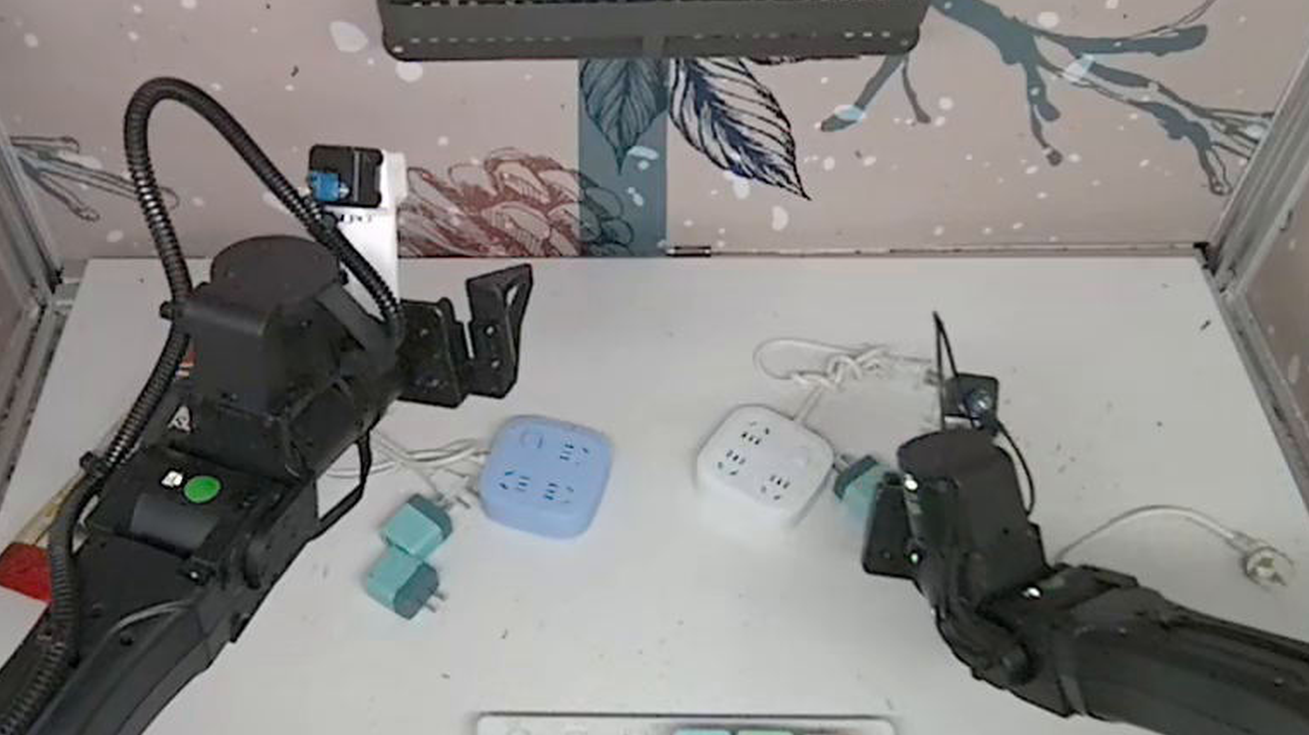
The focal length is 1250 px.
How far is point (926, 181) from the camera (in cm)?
121.5
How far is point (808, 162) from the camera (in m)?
1.200
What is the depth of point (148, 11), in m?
1.066
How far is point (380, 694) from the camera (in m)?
0.951
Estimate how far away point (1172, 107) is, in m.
1.150
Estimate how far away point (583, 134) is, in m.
1.177
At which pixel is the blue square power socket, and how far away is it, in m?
(550, 476), 1.042 m
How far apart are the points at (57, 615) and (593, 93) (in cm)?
76.1
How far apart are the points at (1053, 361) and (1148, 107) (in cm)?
25.0
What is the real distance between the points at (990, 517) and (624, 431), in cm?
42.1
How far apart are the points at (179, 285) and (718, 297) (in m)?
0.782
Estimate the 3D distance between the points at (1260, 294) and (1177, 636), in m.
0.804
